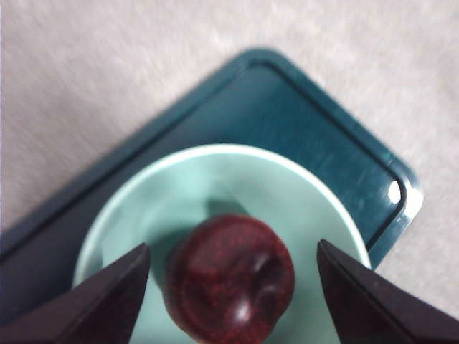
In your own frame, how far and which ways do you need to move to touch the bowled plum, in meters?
0.003 to the left, then 0.017 down, then 0.005 forward
